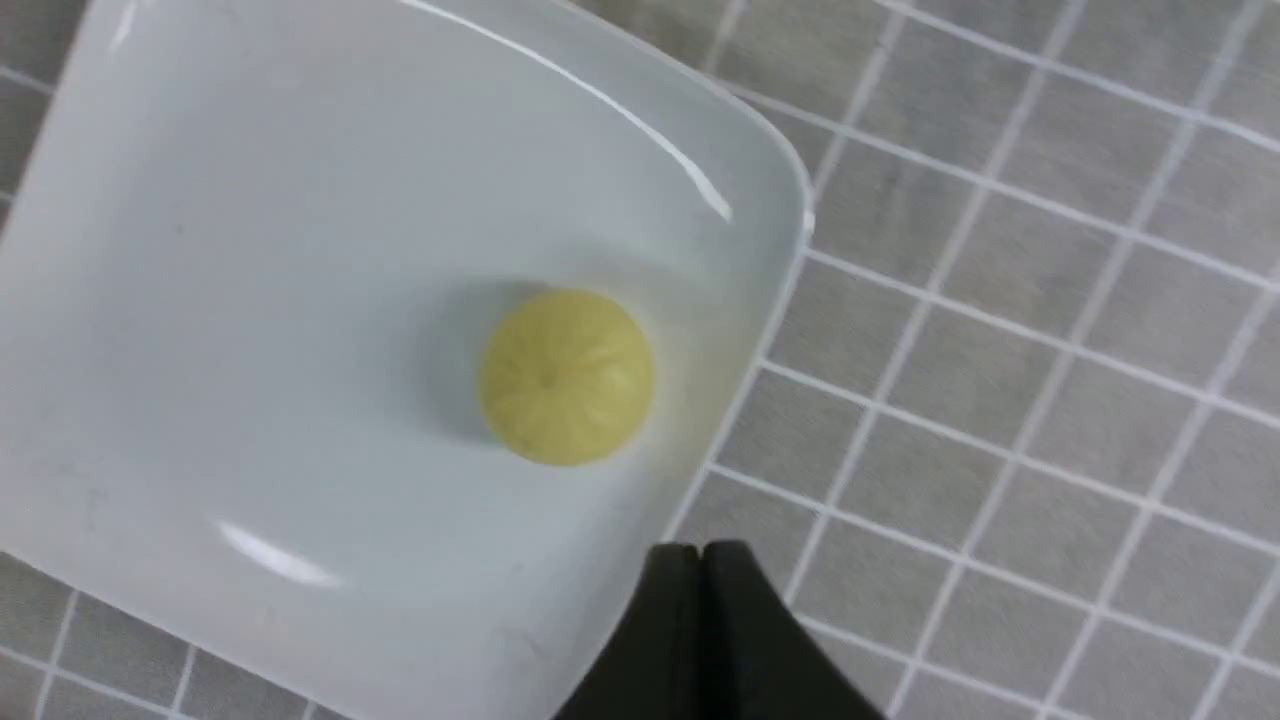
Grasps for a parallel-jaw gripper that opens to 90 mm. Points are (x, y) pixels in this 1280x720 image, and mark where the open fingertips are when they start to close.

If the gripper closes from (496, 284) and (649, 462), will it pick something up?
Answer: Yes

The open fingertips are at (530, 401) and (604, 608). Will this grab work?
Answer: No

